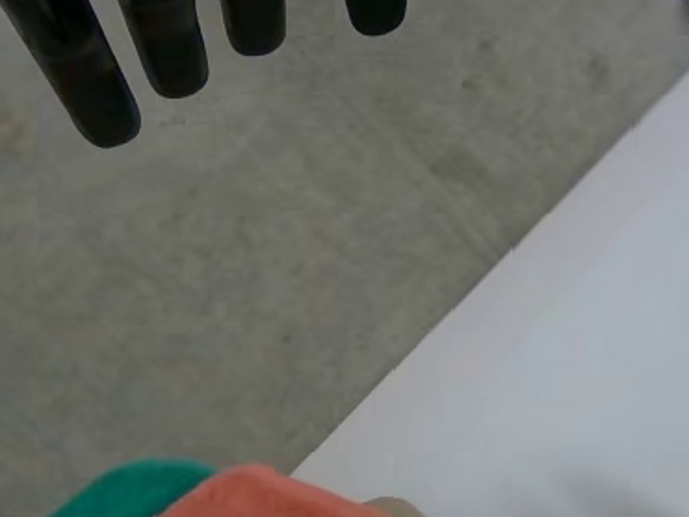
Between point x=283, y=315 and point x=223, y=384, what's the distance (millimetres)? Roughly is fine. Write numbers in words.
Eighty-nine millimetres.
Please compute the straight-line distance between point x=25, y=406 and point x=338, y=17. [millimetres] Roughly is fine. Write numbers in words.
Four hundred sixty-eight millimetres.
What's the depth of point x=25, y=406 in this frame (millimetres)? Roughly is fine. Write numbers in words.
Six hundred eighty-nine millimetres.
